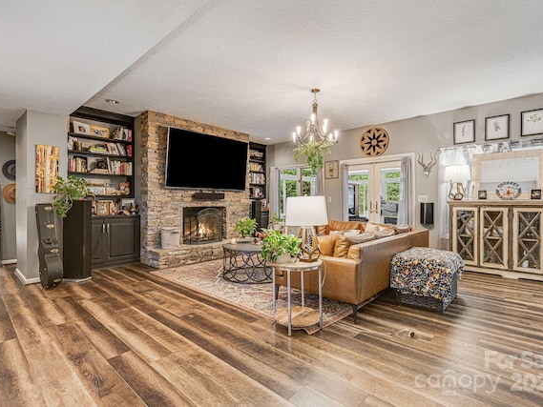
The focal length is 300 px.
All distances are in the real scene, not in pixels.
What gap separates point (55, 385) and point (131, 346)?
54 cm

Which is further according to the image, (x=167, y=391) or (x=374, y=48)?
(x=374, y=48)

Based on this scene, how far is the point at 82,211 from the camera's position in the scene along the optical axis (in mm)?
4515

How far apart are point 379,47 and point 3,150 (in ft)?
22.7

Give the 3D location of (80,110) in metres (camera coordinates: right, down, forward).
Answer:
(-3.25, -1.59, 5.18)

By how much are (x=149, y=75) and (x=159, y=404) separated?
3611 mm

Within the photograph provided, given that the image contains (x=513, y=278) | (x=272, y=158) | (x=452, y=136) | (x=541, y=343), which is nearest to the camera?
(x=541, y=343)

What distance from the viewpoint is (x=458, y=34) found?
2837mm

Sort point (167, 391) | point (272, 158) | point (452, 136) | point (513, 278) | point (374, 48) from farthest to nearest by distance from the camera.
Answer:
point (272, 158) > point (452, 136) > point (513, 278) > point (374, 48) > point (167, 391)

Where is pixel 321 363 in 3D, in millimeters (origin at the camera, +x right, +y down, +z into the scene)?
(361, 1162, 2162)

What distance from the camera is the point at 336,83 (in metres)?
4.06

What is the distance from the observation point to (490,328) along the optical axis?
2724 millimetres

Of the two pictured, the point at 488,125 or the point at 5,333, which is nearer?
the point at 5,333

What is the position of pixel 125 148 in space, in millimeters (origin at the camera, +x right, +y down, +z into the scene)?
(-2796, -1061, 5808)

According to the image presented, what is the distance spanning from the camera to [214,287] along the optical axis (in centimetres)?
404

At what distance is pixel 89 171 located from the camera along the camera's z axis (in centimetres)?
538

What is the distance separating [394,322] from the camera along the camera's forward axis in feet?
9.35

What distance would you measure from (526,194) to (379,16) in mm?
3892

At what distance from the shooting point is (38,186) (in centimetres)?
440

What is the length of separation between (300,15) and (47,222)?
4306mm

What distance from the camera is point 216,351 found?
2.36m

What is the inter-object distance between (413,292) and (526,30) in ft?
9.10

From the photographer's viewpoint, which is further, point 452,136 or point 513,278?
point 452,136
